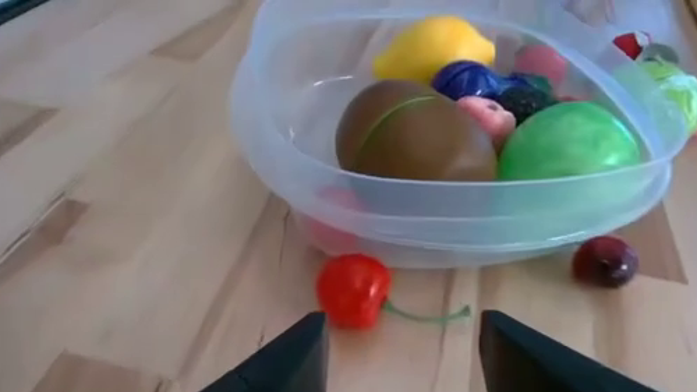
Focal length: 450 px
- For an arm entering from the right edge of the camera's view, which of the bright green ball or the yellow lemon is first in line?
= the bright green ball
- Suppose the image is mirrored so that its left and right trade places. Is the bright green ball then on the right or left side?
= left
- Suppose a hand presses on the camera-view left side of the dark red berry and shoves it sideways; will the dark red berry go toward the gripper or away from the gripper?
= away from the gripper
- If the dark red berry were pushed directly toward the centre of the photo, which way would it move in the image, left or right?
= left
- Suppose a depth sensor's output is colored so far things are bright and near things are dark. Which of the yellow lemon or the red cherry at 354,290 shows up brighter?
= the yellow lemon
